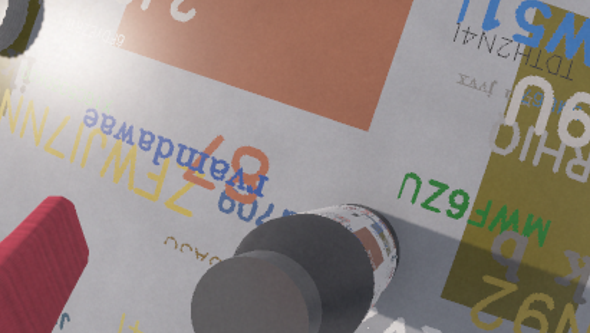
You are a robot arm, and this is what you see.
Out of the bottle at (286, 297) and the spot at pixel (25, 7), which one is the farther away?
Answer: The spot at pixel (25, 7).
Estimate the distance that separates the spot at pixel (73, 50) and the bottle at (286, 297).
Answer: 23.7 centimetres.
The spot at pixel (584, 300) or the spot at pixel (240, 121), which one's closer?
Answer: The spot at pixel (584, 300).
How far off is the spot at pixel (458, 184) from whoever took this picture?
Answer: 25.1 centimetres.
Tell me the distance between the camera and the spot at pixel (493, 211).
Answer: 24.6 centimetres.
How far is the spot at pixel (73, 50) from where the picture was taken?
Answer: 31.0 centimetres.
